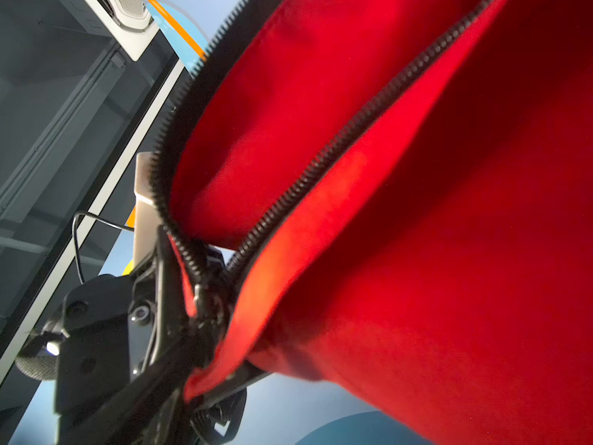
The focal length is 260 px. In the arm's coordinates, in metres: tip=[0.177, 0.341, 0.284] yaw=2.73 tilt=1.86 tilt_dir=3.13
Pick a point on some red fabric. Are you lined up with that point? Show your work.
Red fabric: pixel (488, 345)
Going straight down, the gripper lands at: (318, 341)
Error right in the picture ~ 0.011 m
Error up in the picture ~ -0.014 m
Picture right, in the arm's axes = (cos(yaw), sin(yaw)) = (cos(2.73), sin(2.73)) = (-0.916, 0.400)
Picture up, in the arm's axes = (-sin(yaw), cos(yaw)) = (-0.400, -0.916)
Move = error right * picture right + error up * picture up = 0.011 * (-0.916, 0.400) + (-0.014) * (-0.400, -0.916) = (-0.004, 0.017) m
New position = tip + move = (0.177, 0.341) + (-0.004, 0.017) = (0.173, 0.358) m
Distance to move = sqrt((-0.004)**2 + 0.017**2) = 0.017 m
Lined up (within 0.02 m)? 0.017 < 0.02, so yes
